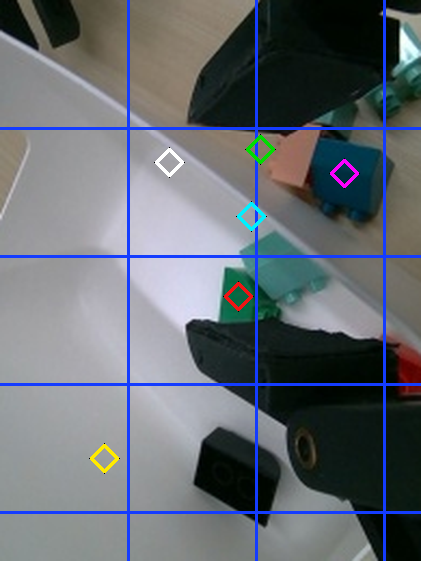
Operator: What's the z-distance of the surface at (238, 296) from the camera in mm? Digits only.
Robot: 258
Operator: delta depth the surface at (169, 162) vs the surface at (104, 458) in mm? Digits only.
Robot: 48
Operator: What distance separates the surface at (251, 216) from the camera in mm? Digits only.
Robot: 280
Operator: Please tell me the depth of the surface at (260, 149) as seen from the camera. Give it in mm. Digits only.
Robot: 283
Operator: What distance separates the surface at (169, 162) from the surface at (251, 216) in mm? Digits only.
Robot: 73
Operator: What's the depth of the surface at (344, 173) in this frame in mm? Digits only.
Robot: 226
